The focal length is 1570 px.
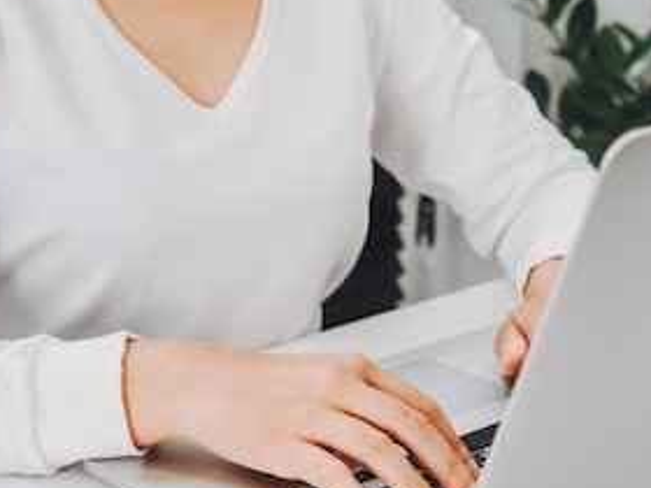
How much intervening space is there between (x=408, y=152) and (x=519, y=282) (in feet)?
0.75

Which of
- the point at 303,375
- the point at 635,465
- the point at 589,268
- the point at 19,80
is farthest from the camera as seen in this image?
the point at 19,80

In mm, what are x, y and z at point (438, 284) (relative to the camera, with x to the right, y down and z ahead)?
(181, 65, 2513)

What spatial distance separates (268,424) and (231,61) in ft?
1.50

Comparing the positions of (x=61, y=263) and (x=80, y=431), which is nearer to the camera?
(x=80, y=431)

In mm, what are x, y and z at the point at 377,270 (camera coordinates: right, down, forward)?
(82, 42, 2437)

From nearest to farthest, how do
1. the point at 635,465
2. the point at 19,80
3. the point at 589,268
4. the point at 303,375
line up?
the point at 589,268 → the point at 635,465 → the point at 303,375 → the point at 19,80

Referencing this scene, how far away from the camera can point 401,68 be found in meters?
1.44

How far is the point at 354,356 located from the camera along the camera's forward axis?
94 cm

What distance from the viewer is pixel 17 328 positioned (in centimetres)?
121

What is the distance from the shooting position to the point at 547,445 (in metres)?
0.68

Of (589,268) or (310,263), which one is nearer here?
(589,268)

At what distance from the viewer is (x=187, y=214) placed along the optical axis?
1.21m

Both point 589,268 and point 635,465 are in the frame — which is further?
point 635,465

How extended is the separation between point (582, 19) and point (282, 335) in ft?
3.69

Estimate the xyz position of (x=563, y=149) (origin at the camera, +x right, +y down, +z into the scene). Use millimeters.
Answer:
(218, -86, 1425)

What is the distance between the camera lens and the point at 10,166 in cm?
115

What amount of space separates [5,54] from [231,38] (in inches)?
7.9

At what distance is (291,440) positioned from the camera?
34.5 inches

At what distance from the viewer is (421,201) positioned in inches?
96.5

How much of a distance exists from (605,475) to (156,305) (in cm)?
56

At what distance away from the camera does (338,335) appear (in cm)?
121

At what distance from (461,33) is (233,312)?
0.37 metres
